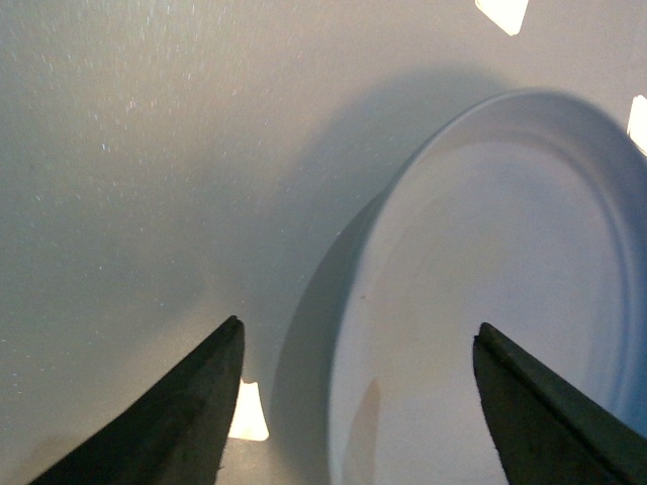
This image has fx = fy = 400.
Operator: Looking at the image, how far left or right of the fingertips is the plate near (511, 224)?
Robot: Close to 7.0 cm right.
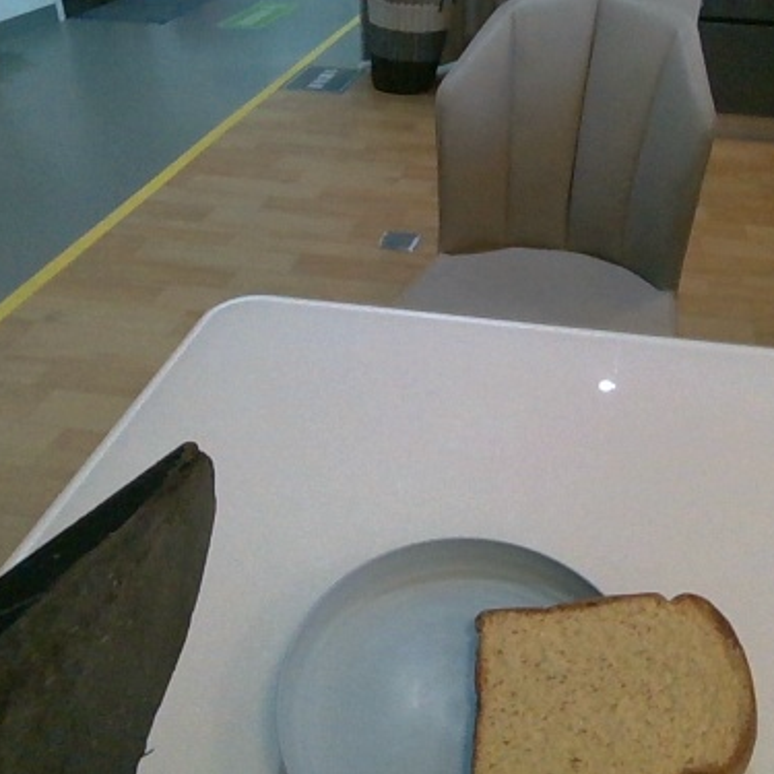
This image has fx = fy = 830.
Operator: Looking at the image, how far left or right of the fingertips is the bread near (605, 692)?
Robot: Close to 6.0 cm right.
